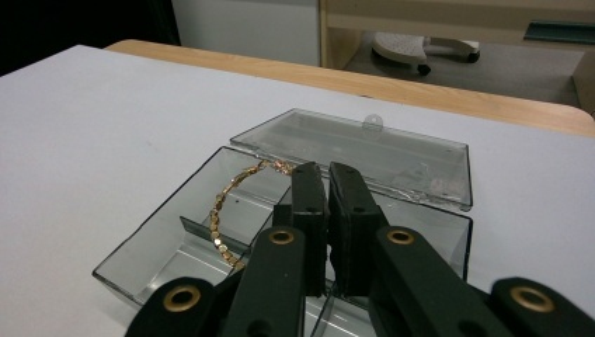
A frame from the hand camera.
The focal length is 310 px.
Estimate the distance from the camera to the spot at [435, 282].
It's roughly 55 millimetres from the lens.

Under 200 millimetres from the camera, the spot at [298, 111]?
no

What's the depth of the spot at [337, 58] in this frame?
The spot at [337, 58] sits about 1645 millimetres away.

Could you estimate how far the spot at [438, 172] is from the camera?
Depth: 242 millimetres.

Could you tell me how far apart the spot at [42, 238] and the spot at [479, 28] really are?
Best guess: 1426 millimetres.

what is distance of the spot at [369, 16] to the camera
Maybe 1302 millimetres.

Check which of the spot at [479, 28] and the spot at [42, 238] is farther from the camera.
The spot at [479, 28] is the more distant one.

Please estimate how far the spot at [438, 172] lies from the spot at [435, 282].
It's about 207 millimetres.

